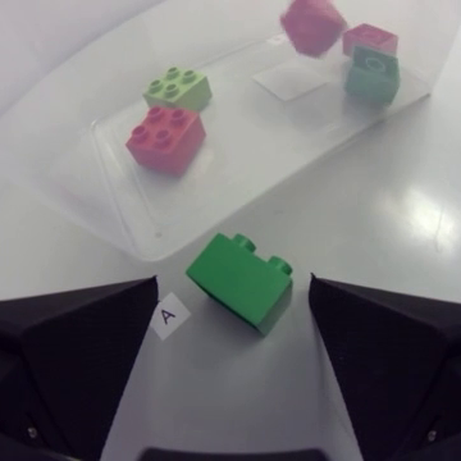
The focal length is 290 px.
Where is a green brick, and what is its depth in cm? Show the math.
Position in the image: (243, 278)
Edge pixels: (224, 305), (261, 256)
Size in pixels = sqrt((261 - 224)^2 + (305 - 256)^2) = 61 px
Actual size ≈ 1.9 cm
Depth = focal length * actual size / size in pixels = 290 * 1.9 / 61 = 9.0 cm
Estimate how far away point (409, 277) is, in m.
0.107
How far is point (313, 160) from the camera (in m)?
0.147
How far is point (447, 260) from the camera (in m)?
0.106
